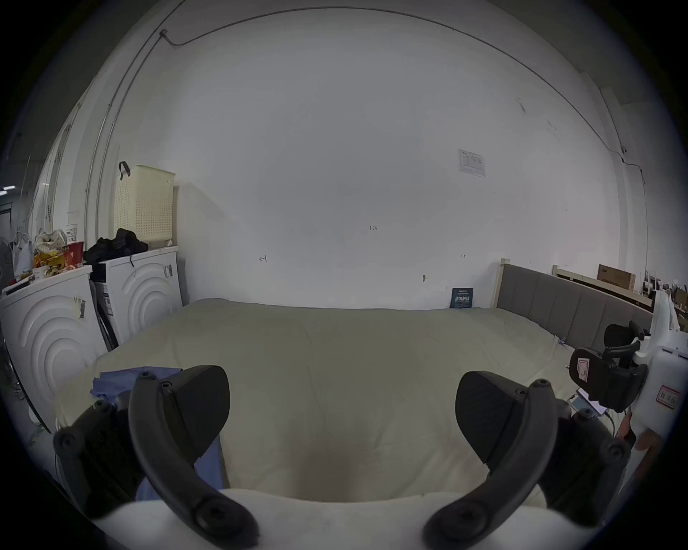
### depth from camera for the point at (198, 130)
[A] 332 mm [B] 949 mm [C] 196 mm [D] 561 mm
[B] 949 mm

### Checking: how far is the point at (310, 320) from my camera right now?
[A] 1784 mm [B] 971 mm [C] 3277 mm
[B] 971 mm

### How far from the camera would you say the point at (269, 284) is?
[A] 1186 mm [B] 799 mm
[A] 1186 mm

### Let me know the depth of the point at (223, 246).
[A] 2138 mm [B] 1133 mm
[B] 1133 mm

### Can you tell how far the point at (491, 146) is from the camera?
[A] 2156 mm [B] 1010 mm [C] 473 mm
[B] 1010 mm

